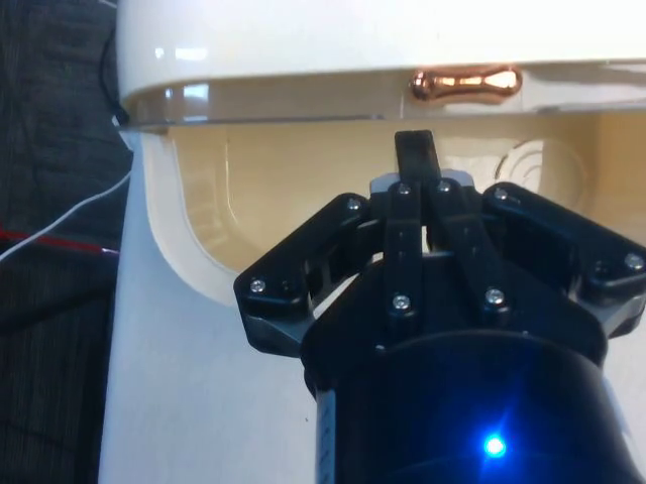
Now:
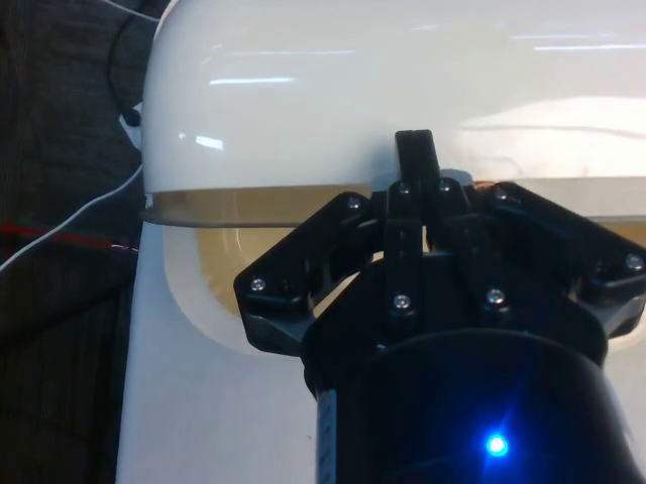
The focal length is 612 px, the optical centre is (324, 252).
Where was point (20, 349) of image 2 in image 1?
[9, 358]
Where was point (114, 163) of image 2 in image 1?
[107, 165]
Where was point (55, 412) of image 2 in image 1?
[43, 424]
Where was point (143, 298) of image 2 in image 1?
[129, 273]
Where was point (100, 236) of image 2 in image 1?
[92, 240]
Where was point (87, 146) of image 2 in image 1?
[79, 148]
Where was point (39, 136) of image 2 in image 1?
[31, 138]
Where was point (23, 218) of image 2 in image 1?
[13, 222]
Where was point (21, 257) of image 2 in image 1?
[11, 262]
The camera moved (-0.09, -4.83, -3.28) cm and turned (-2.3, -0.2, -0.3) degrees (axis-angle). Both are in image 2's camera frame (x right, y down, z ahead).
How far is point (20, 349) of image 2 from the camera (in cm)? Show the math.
Match in image 1: (9, 358)
Lens distortion: small
Corrected for the turn = (9, 358) rotated by (2.3, 0.2, 0.3) degrees = (13, 331)
Parallax in y = 331 − 349 = -18 px
Pixels from centre = 331 − 252 = 79 px
Depth = (focal length × move down − pixels from centre × move ahead) / parallax = (612 × (-4.83) − 79 × (-3.28)) / (-18) = (-2955.96 − (-259.12)) / (-18) = -2696.84 / (-18) = 149.8 cm
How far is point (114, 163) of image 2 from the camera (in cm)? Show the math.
Match in image 1: (107, 165)
Lens distortion: small
Corrected for the turn = (107, 165) rotated by (2.3, 0.2, 0.3) degrees = (109, 139)
Parallax in y = 139 − 163 = -24 px
Pixels from centre = 139 − 252 = -113 px
Depth = (focal length × move down − pixels from centre × move ahead) / parallax = (612 × (-4.83) − (-113) × (-3.28)) / (-24) = (-2955.96 − 370.64) / (-24) = -3326.6 / (-24) = 138.6 cm
